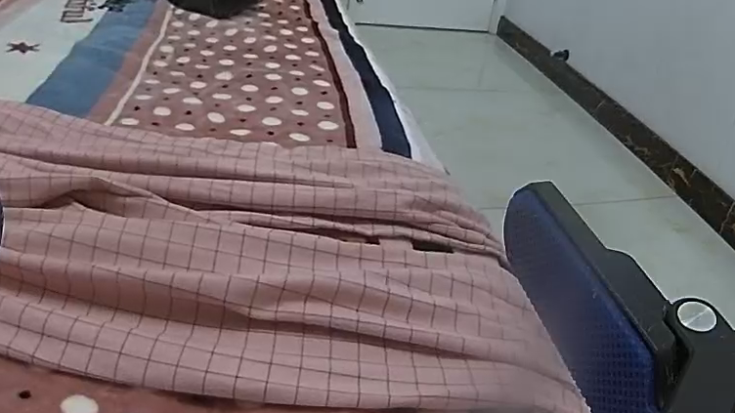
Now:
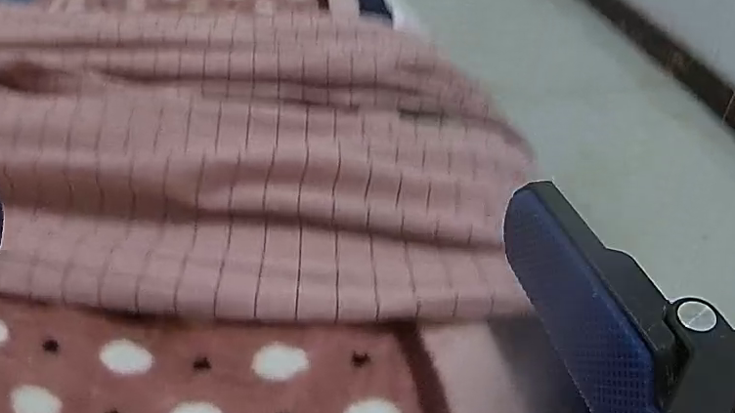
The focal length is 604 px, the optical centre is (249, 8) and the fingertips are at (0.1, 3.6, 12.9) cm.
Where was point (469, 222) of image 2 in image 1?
[463, 336]
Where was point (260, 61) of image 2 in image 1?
[299, 194]
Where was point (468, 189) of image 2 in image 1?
[465, 310]
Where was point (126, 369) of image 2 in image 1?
out of view
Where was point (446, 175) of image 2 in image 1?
[447, 299]
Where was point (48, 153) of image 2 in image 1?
[124, 266]
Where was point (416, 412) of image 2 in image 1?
out of view
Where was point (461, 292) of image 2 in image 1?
[453, 390]
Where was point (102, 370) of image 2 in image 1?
out of view
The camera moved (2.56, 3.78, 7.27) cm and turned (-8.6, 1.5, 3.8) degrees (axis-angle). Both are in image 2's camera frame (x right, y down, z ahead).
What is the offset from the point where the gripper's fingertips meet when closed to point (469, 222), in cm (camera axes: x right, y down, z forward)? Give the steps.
Match in image 1: (463, 336)
Lens distortion: too large to triangulate
Estimated depth: about 24.7 cm
Right of the camera: about 9.9 cm
Down from the camera: about 9.7 cm
From the fingertips = (right, down, depth) - fingertips = (9.9, 9.7, 24.7) - (0.1, 3.6, 12.9) = (9.8, 6.1, 11.8) cm
Between the fingers? no
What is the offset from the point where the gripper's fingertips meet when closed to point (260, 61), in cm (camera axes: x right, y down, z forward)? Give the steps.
Match in image 1: (299, 194)
Lens distortion: too large to triangulate
Estimated depth: about 38.5 cm
Right of the camera = (x - centre x) * depth / focal length = (260 - 249) * 38.5 / 604 = 0.7 cm
Down from the camera = (y - centre y) * depth / focal length = (61 - 8) * 38.5 / 604 = 3.4 cm
From the fingertips = (right, down, depth) - fingertips = (0.7, 3.4, 38.5) - (0.1, 3.6, 12.9) = (0.6, -0.2, 25.6) cm
Between the fingers? no
